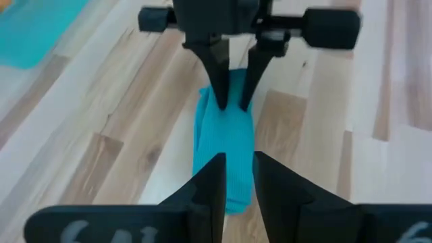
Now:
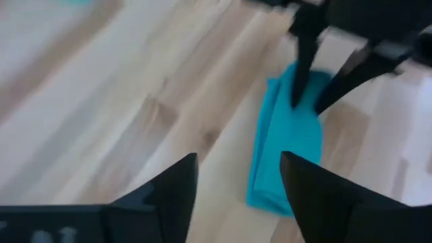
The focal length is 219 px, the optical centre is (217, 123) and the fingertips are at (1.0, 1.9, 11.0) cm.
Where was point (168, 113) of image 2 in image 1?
[113, 144]
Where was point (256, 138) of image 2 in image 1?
[194, 144]
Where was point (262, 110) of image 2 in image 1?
[195, 119]
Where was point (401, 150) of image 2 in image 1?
[343, 123]
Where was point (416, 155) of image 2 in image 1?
[359, 125]
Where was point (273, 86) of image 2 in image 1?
[203, 94]
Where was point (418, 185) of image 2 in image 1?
[366, 154]
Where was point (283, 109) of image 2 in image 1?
[213, 113]
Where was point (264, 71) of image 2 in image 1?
[197, 84]
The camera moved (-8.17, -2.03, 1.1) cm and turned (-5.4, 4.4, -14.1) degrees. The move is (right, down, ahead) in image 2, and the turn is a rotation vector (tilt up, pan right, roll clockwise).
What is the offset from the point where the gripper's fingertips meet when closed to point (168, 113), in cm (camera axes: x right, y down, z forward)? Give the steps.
In image 1: (113, 144)
Lens distortion: small
Without the rotation = (113, 144) rotated by (5.4, -4.4, 14.1) degrees = (92, 95)
Disparity in x = 92 - 168 = -76 px
Pixels from centre = 92 - 217 = -125 px
Depth = (focal length · move right - pixels from centre · move ahead) / disparity = (219 · (-8.17) - (-125) · 1.1) / (-76) = (-1789.23 - (-137.5)) / (-76) = -1651.73 / (-76) = 21.7 cm
Right of the camera = (x - centre x) · depth / focal length = (168 - 217) · 21.7 / 219 = -4.9 cm
Down from the camera = (y - centre y) · depth / focal length = (113 - 123) · 21.7 / 219 = -1.0 cm
From the fingertips = (right, down, depth) - fingertips = (-4.9, -1.0, 21.7) - (1.0, 1.9, 11.0) = (-5.9, -2.9, 10.7) cm
Between the fingers? no
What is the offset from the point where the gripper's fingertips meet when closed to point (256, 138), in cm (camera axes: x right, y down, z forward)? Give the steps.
In image 1: (194, 144)
Lens distortion: small
Without the rotation = (194, 144) rotated by (5.4, -4.4, 14.1) degrees = (175, 115)
Disparity in x = 175 - 256 = -81 px
Pixels from centre = 175 - 217 = -42 px
Depth = (focal length · move right - pixels from centre · move ahead) / disparity = (219 · (-8.17) - (-42) · 1.1) / (-81) = (-1789.23 - (-46.2)) / (-81) = -1743.03 / (-81) = 21.5 cm
Right of the camera = (x - centre x) · depth / focal length = (256 - 217) · 21.5 / 219 = 3.8 cm
Down from the camera = (y - centre y) · depth / focal length = (138 - 123) · 21.5 / 219 = 1.5 cm
From the fingertips = (right, down, depth) - fingertips = (3.8, 1.5, 21.5) - (1.0, 1.9, 11.0) = (2.8, -0.4, 10.5) cm
Between the fingers? no
